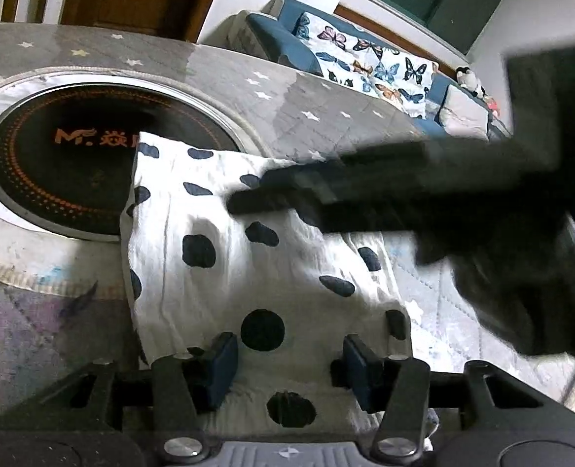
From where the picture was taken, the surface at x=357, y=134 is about 53.0 centimeters away.
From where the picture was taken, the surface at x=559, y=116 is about 10.4 centimeters away.
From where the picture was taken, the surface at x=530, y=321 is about 16.2 centimeters away.
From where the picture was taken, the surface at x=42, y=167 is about 22.3 centimeters away.
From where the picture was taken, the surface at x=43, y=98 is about 28.0 centimeters away.
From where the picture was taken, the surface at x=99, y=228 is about 21.0 centimeters away.
